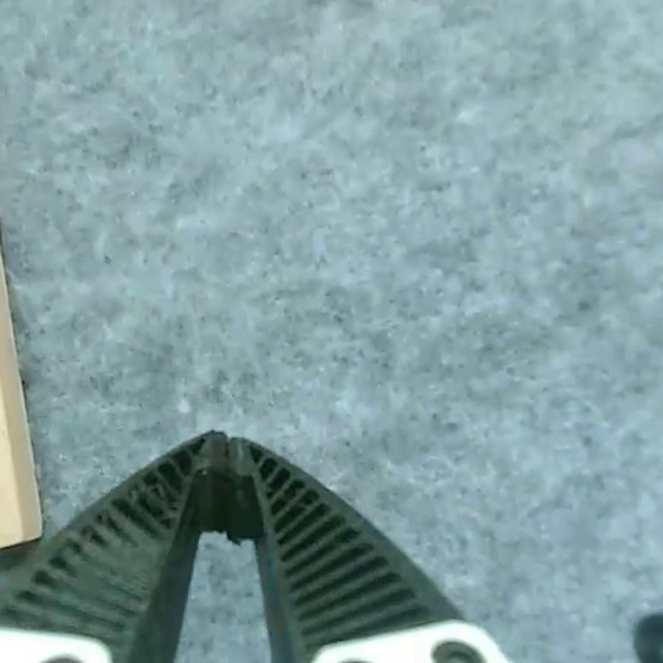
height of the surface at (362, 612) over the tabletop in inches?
Its height is 2.0 inches.

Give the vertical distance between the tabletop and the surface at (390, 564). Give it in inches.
It's 1.7 inches up.

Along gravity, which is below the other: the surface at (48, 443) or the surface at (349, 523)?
It's the surface at (48, 443).

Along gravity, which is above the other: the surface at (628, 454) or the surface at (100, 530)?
It's the surface at (100, 530).

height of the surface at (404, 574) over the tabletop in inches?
Its height is 1.7 inches.

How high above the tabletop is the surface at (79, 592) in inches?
Its height is 2.2 inches.

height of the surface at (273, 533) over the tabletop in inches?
It's 1.5 inches up.

